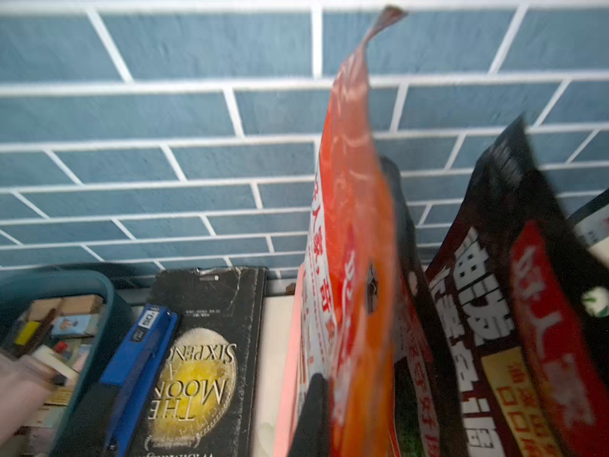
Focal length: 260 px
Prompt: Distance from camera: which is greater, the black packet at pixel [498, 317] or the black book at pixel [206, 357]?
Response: the black book

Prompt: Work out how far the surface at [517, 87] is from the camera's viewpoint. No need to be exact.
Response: 7 inches

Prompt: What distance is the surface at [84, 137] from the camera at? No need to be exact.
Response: 9 inches

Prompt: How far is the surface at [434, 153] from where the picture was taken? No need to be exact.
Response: 9 inches

